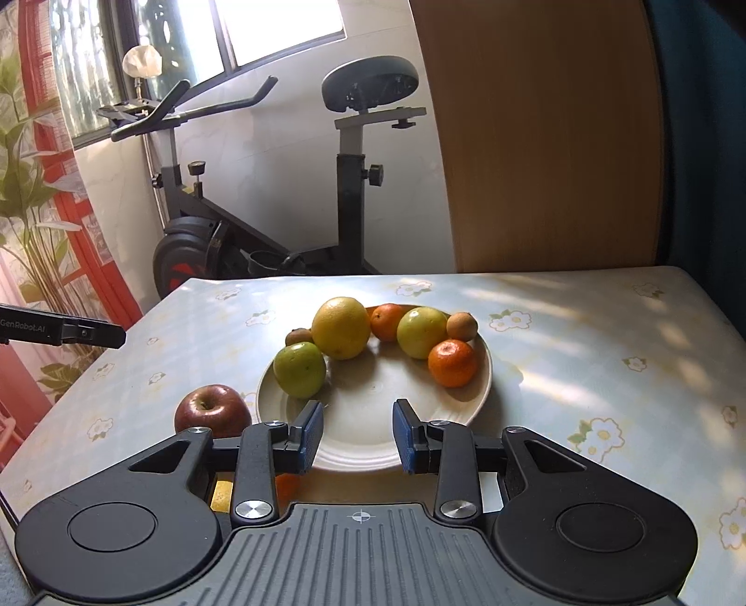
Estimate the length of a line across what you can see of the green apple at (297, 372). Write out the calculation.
Physical size ≈ 4.6 cm
Edge pixels: (276, 380), (325, 363)
Apparent size = √((325 − 276)² + (380 − 363)²) = 52 px
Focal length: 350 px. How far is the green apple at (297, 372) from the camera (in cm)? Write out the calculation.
Distance from the camera = focal length × physical size ÷ apparent size = 350 × 4.6 ÷ 52 = 31.0 cm
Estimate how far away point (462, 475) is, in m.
0.07
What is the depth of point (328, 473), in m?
0.24
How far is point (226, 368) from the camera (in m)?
0.38
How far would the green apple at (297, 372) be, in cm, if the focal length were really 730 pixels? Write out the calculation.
Distance from the camera = focal length × physical size ÷ apparent size = 730 × 4.6 ÷ 52 = 64.6 cm
